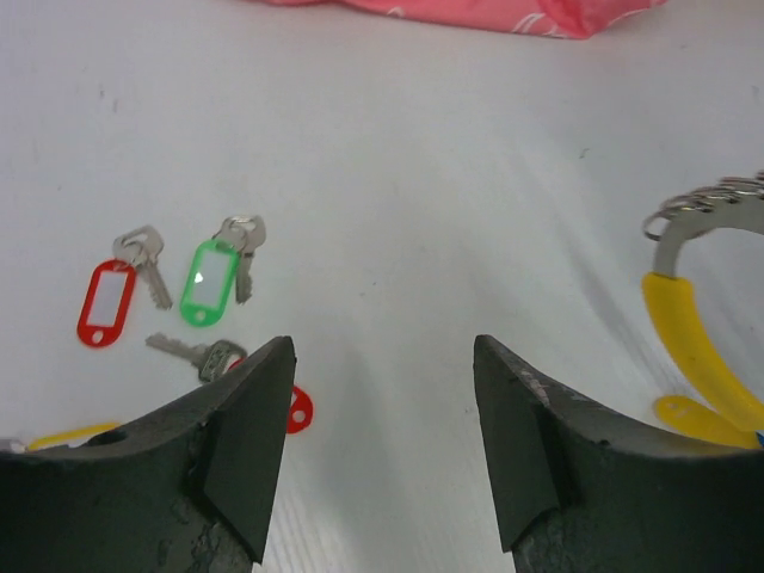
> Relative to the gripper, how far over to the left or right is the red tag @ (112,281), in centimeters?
The horizontal offset in the image from the tool tip to the red tag @ (112,281) is 14cm to the left.
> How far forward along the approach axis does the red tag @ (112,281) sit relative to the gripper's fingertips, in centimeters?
The remaining forward travel before the fingers are even with the red tag @ (112,281) is 8cm.
